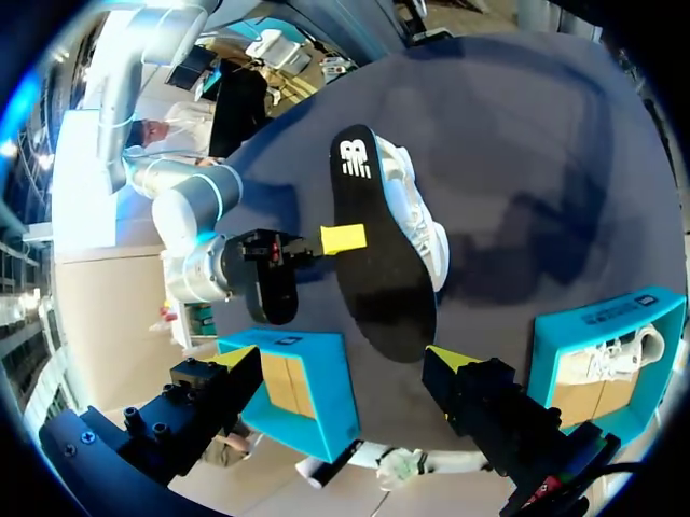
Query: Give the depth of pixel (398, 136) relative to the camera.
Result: About 40.2 cm
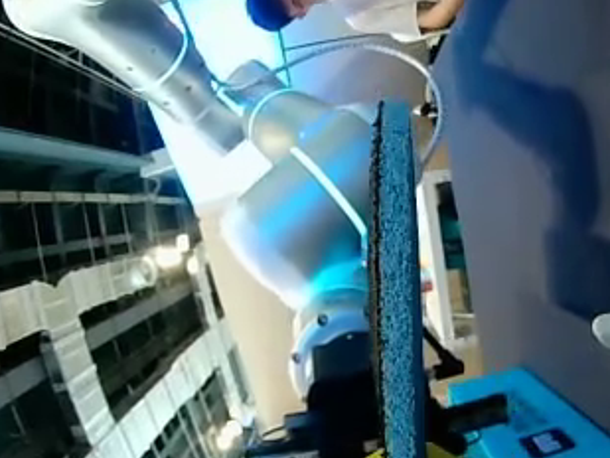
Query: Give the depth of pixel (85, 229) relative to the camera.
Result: About 490.8 cm
